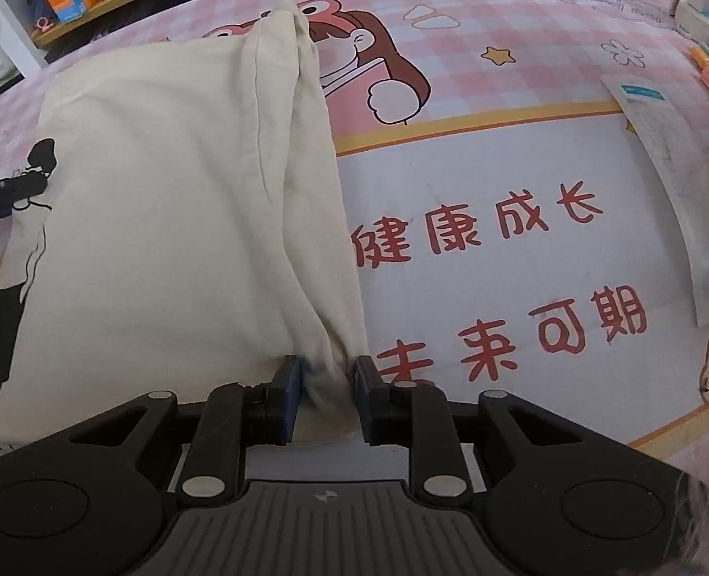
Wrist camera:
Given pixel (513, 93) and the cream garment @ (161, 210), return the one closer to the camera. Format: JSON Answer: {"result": "cream garment @ (161, 210)"}
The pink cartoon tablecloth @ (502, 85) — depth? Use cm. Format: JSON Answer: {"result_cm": 23.7}
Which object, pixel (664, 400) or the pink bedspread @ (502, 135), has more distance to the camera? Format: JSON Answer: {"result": "pink bedspread @ (502, 135)"}
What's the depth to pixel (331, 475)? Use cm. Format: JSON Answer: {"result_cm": 15.0}
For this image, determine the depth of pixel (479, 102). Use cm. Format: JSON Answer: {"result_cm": 23.2}
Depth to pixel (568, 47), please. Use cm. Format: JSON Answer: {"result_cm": 25.2}
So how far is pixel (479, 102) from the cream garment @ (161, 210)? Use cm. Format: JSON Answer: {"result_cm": 19.9}
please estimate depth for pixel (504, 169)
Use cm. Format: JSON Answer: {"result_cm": 20.7}
